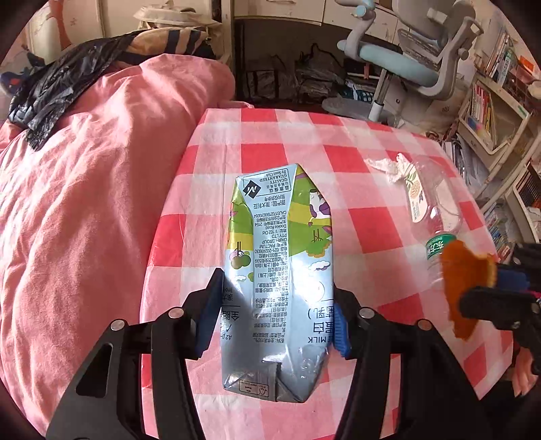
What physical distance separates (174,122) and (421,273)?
1.216 feet

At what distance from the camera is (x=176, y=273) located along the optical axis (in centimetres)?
16.2

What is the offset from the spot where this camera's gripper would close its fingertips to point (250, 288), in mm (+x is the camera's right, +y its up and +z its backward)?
(-9, 0, 28)

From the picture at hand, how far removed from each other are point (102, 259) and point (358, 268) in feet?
0.767

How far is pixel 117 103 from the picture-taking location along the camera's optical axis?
9.36 inches

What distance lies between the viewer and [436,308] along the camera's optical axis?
153mm

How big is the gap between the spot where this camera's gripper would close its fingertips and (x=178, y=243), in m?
0.096

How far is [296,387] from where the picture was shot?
75 millimetres

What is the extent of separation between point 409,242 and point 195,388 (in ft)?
0.823

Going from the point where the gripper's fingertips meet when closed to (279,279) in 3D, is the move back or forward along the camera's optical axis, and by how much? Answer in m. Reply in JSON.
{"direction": "back", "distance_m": 0.031}

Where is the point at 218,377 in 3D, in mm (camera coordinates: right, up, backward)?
(-38, -117, -119)

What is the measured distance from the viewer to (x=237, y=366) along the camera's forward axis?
8.8 cm

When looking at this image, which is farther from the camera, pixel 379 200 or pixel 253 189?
pixel 379 200

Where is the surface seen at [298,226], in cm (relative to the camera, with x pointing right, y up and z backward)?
(1.5, -0.3, -10.9)

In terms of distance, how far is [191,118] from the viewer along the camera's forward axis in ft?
0.940

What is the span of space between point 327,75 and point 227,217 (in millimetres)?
1354

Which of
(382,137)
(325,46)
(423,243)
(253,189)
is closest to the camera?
(253,189)

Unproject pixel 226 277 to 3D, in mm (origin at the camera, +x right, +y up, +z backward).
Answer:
(-23, -31, -110)

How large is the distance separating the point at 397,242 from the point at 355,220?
0.179 feet

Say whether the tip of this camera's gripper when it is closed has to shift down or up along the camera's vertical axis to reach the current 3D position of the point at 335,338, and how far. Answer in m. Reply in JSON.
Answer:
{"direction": "down", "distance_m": 0.019}

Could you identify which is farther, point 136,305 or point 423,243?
point 423,243

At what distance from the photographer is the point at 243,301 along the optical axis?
101mm

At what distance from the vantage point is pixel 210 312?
8.5 centimetres

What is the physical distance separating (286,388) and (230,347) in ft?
0.121

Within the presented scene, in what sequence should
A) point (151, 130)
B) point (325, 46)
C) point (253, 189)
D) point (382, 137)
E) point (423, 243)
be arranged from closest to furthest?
point (253, 189) → point (423, 243) → point (151, 130) → point (382, 137) → point (325, 46)

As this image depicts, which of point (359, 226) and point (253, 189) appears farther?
point (359, 226)

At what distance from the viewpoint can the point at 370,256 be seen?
0.607 ft
